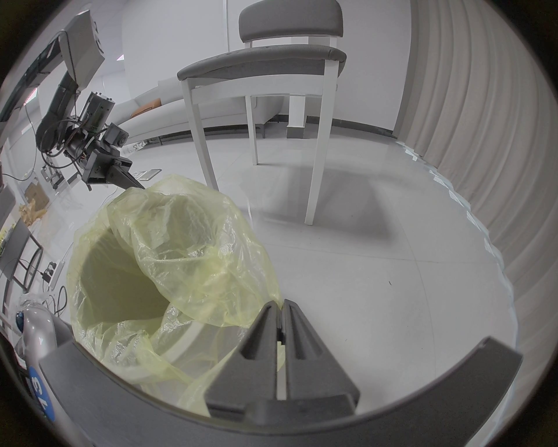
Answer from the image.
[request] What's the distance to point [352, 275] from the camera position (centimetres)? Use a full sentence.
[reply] The distance from the camera to point [352, 275] is 35.5cm.
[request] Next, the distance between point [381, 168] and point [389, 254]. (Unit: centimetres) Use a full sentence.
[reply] The direct distance between point [381, 168] and point [389, 254] works out to 66.7cm.
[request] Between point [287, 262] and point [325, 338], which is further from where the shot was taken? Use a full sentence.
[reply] Ranking point [325, 338] and point [287, 262] by depth, the farther comes out as point [287, 262].
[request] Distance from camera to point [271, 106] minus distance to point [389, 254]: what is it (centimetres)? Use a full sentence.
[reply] Depth-wise, point [271, 106] exceeds point [389, 254] by 70.8cm.
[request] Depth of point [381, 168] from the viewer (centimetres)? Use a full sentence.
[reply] Measured from the camera, point [381, 168] is 79.8cm away.
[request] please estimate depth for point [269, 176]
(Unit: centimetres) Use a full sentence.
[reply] The estimated depth of point [269, 176] from the camera is 69.5cm.
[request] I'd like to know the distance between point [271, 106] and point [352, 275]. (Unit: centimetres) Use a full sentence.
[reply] The estimated distance from point [352, 275] to point [271, 106] is 137.8cm.
